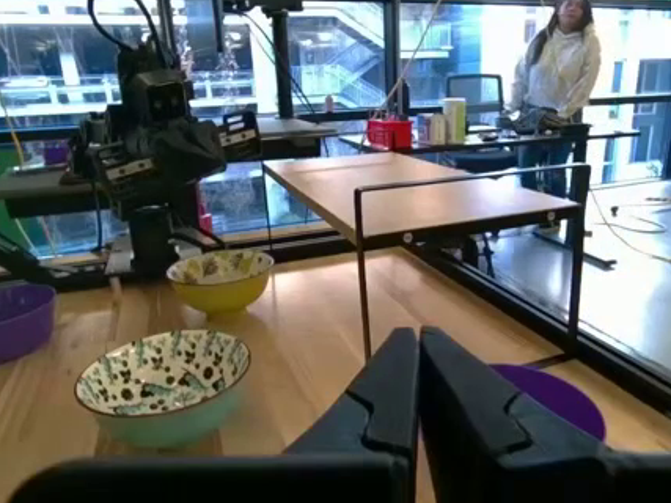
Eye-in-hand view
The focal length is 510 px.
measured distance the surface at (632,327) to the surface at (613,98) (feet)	8
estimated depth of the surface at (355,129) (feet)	11
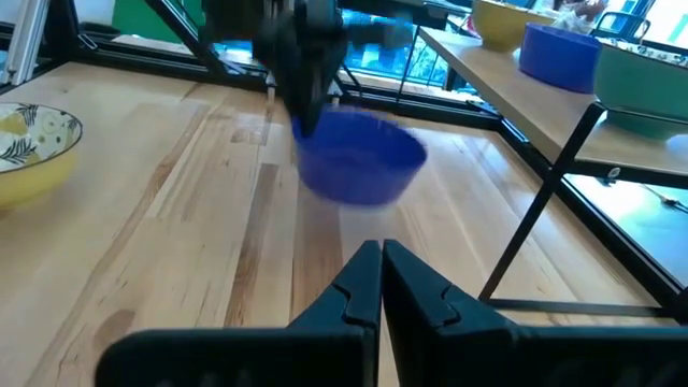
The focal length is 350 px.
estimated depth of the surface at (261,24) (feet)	1
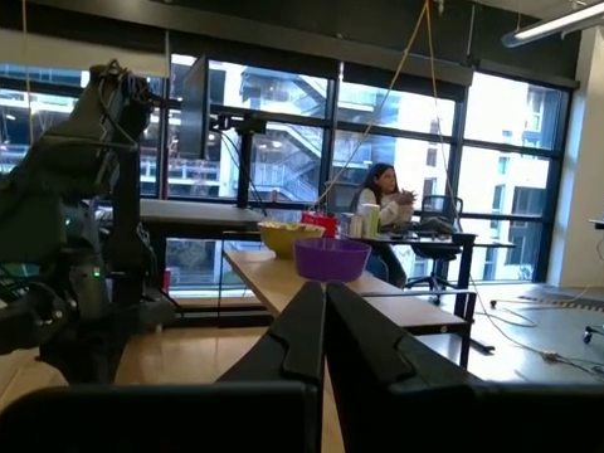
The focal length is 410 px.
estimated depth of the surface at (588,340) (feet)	10
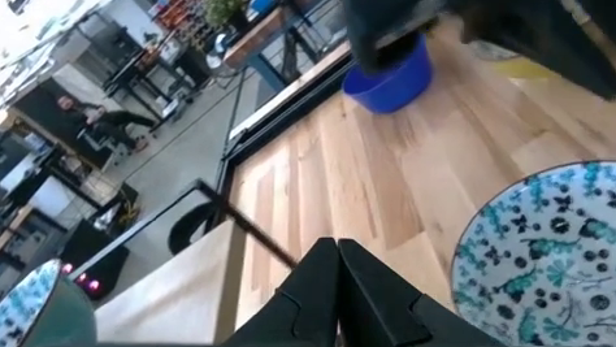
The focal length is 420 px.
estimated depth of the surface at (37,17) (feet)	15
